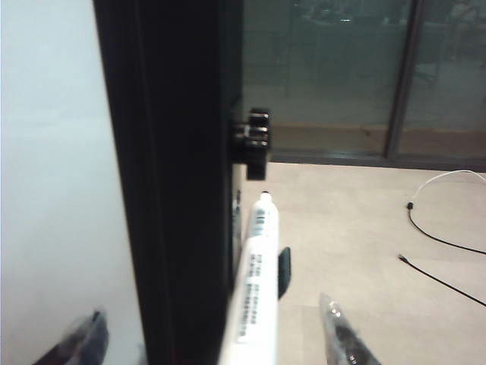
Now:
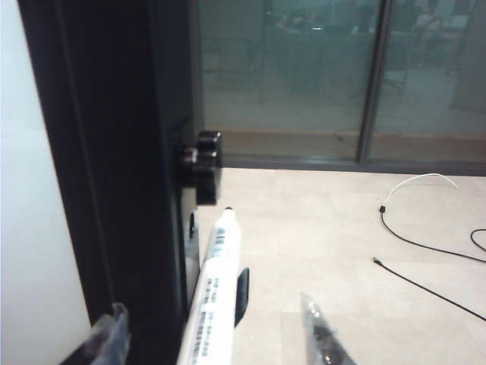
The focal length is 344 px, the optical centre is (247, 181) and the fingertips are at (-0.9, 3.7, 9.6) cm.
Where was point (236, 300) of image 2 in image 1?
[278, 276]
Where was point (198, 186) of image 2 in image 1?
[249, 162]
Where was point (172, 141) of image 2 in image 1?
[229, 115]
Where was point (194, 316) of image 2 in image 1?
[240, 288]
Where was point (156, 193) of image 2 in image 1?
[211, 166]
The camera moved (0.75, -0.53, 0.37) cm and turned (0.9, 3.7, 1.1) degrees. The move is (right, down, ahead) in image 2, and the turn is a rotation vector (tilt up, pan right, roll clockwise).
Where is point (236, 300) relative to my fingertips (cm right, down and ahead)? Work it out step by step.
Match in image 1: (278, 276)
Lens distortion: small
With the camera's turn undone = (278, 276) rotated by (-0.9, -3.7, -1.1) degrees = (258, 281)
Parallax in x = 258 − 236 = 22 px
Pixels from centre = 258 − 247 = 11 px
Depth = (focal length × move right − pixels from centre × move ahead) ÷ parallax = (344 × 0.75 − 11 × 0.37) ÷ 22 = (258 − 4.07) ÷ 22 = 253.93 ÷ 22 = 11.5 cm
Right of the camera = (x − centre x) × depth ÷ focal length = (236 − 247) × 11.5 ÷ 344 = -0.4 cm
Down from the camera = (y − centre y) × depth ÷ focal length = (300 − 181) × 11.5 ÷ 344 = 4.0 cm
From the fingertips = (right, down, depth) − fingertips = (-0.4, 4.0, 11.5) − (-0.9, 3.7, 9.6) = (0.5, 0.3, 1.9) cm
Is that point where the fingertips would close? no
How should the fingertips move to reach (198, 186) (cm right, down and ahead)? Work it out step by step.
Match in image 1: (249, 162)
Lens distortion: small
With the camera's turn undone = (249, 162) rotated by (-0.9, -3.7, -1.1) degrees = (226, 168)
Parallax in x = 226 − 198 = 28 px
Pixels from centre = 226 − 247 = -21 px
Depth = (focal length × move right − pixels from centre × move ahead) ÷ parallax = (344 × 0.75 − (-21) × 0.37) ÷ 28 = (258 − (-7.77)) ÷ 28 = 265.77 ÷ 28 = 9.5 cm
Right of the camera = (x − centre x) × depth ÷ focal length = (198 − 247) × 9.5 ÷ 344 = -1.4 cm
Down from the camera = (y − centre y) × depth ÷ focal length = (186 − 181) × 9.5 ÷ 344 = 0.1 cm
From the fingertips = (right, down, depth) − fingertips = (-1.4, 0.1, 9.5) − (-0.9, 3.7, 9.6) = (-0.5, -3.6, -0.1) cm
Is that point where the fingertips would close? no
